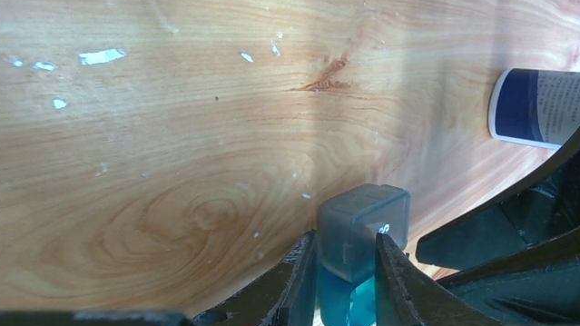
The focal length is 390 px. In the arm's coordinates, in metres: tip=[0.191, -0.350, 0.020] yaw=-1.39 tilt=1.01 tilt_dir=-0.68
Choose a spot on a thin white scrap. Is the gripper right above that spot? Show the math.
Thin white scrap: pixel (92, 58)
Where the gripper would land: (318, 232)
Error right in the picture: about -0.073 m
Error up in the picture: about 0.063 m
Picture right, in the arm's axes = (cos(yaw), sin(yaw)) = (cos(-1.39), sin(-1.39)) = (0.180, -0.984)
Picture up, in the arm's axes = (-sin(yaw), cos(yaw)) = (0.984, 0.180)
Move = error right * picture right + error up * picture up = -0.073 * (0.180, -0.984) + 0.063 * (0.984, 0.180) = (0.049, 0.083) m
Target = tip + move = (0.191, -0.350) + (0.049, 0.083) = (0.240, -0.267) m
Distance to move = sqrt(0.049^2 + 0.083^2) = 0.096 m
Lined up (within 0.02 m)? 0.096 >= 0.02, so no
